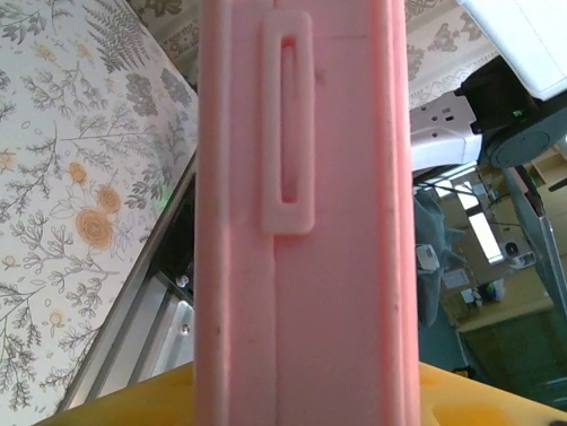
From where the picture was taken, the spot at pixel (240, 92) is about 55 millimeters away.
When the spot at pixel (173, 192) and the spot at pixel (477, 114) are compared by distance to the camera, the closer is the spot at pixel (477, 114).
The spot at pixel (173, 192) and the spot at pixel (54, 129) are 157 millimeters apart.
